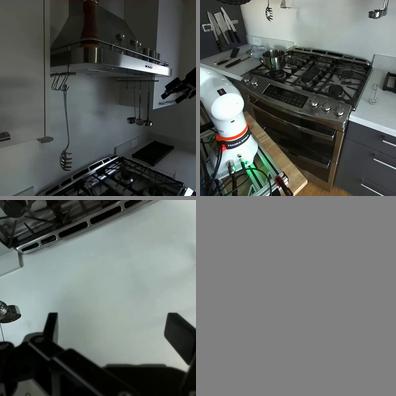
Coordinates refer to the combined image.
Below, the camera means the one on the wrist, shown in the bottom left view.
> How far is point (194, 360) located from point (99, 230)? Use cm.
It's about 88.5 centimetres.
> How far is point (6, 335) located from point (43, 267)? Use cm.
It's about 36.1 centimetres.
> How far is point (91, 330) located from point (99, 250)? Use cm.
It's about 35.3 centimetres.
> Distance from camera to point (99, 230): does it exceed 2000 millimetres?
No.
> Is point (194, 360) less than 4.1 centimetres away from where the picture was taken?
No.
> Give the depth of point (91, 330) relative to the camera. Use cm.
Point (91, 330) sits about 78.3 centimetres away.
